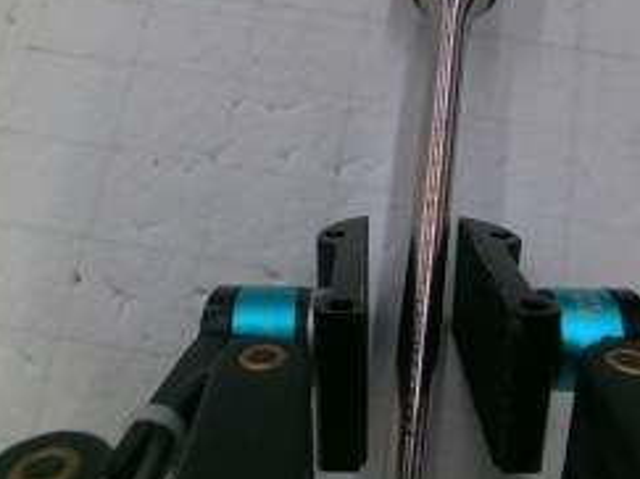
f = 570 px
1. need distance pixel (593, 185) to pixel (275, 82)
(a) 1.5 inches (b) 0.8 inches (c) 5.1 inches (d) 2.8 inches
d
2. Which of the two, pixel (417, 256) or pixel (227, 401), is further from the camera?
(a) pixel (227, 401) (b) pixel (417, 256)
b
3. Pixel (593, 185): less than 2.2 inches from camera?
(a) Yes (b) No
b
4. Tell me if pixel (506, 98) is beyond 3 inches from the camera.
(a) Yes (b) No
a
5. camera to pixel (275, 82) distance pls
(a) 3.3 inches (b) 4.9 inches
b
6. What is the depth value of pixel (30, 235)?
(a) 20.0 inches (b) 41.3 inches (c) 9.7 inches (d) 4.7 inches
d
